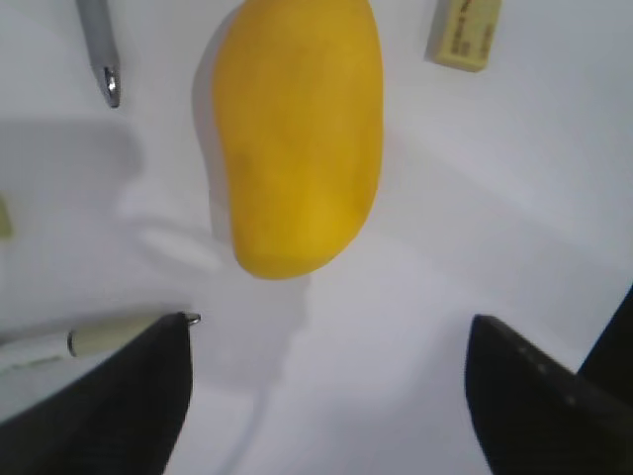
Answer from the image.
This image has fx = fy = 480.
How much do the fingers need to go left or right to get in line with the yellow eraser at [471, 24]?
62 millimeters right.

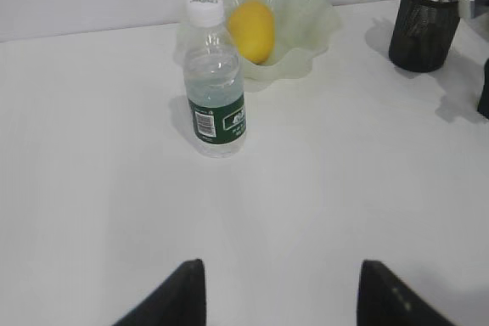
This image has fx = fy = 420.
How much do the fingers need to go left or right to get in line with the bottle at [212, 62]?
60 millimeters left.

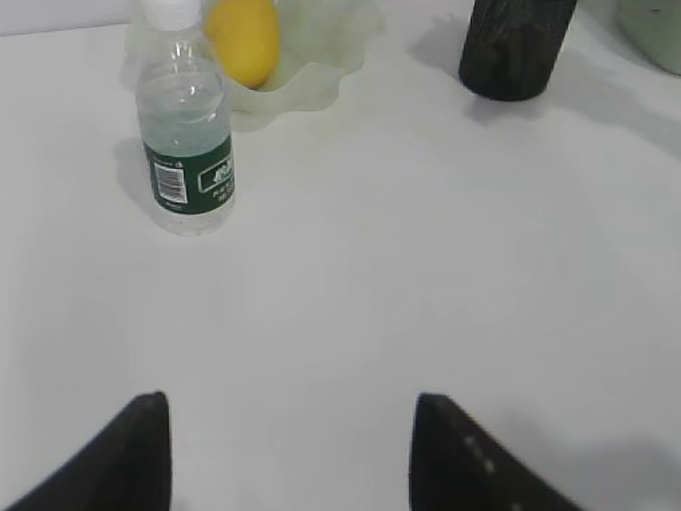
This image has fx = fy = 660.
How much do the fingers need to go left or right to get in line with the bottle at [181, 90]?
61 millimeters left.

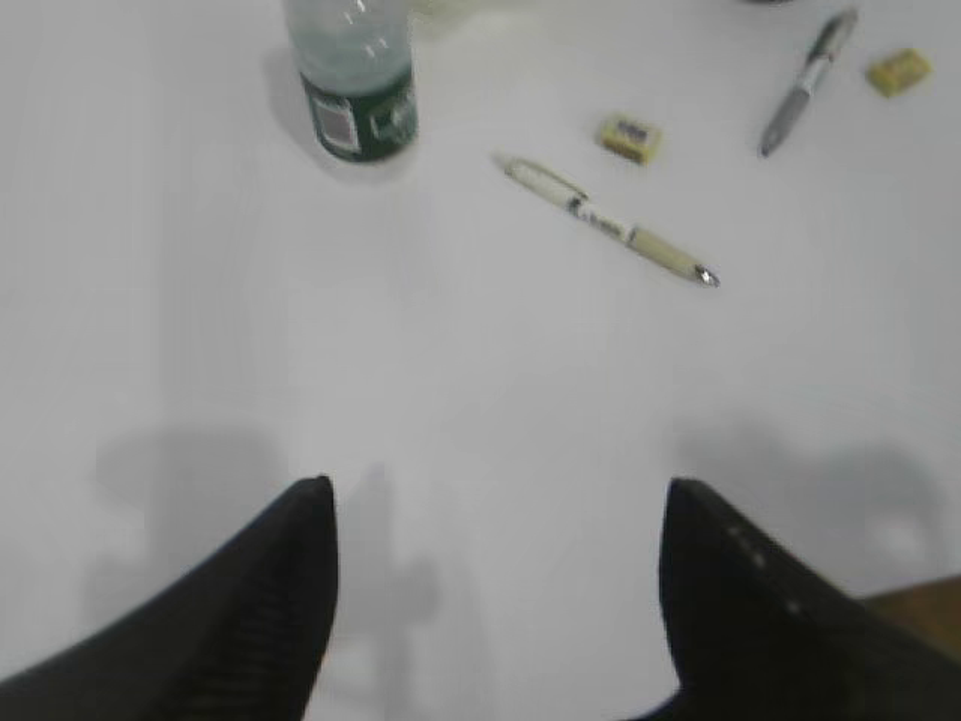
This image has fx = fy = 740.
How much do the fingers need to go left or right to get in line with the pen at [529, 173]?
24 millimeters right.

